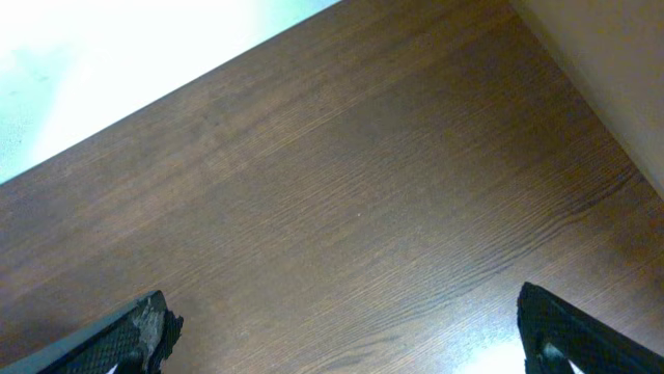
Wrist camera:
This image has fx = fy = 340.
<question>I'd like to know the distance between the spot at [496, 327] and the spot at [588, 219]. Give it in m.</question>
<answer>Roughly 0.180 metres</answer>
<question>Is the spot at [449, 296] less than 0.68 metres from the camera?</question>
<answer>Yep</answer>
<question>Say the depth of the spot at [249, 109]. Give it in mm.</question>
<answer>Roughly 453 millimetres</answer>
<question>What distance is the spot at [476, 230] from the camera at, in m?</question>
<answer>Roughly 0.417 metres</answer>
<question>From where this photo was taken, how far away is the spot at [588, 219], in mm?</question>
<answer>Roughly 417 millimetres</answer>
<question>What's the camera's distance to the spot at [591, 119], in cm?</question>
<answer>Roughly 44.1 centimetres</answer>
